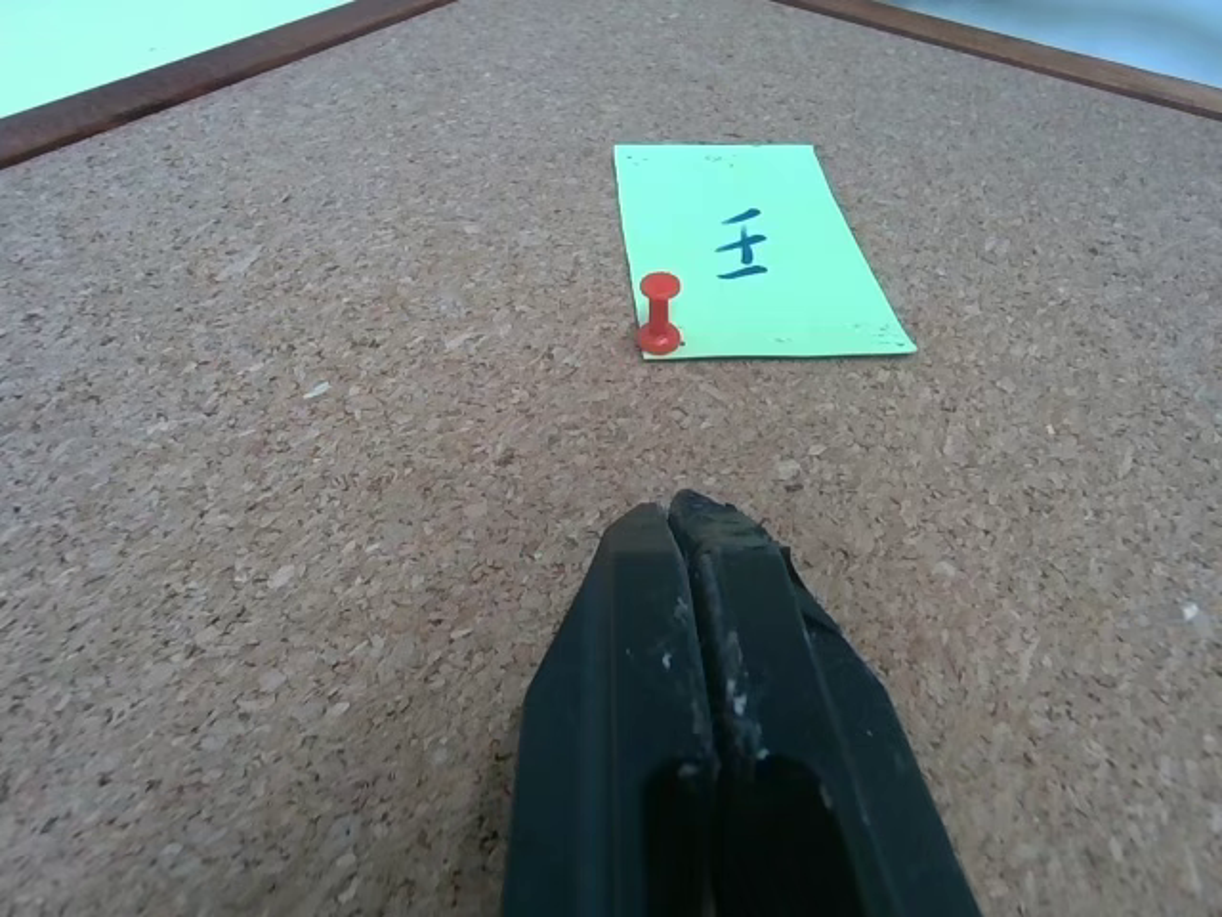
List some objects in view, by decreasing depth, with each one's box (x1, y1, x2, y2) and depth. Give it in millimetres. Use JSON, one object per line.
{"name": "green sticky note", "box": [615, 145, 916, 359], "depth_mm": 158}
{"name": "red push pin", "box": [638, 271, 682, 355], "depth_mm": 135}

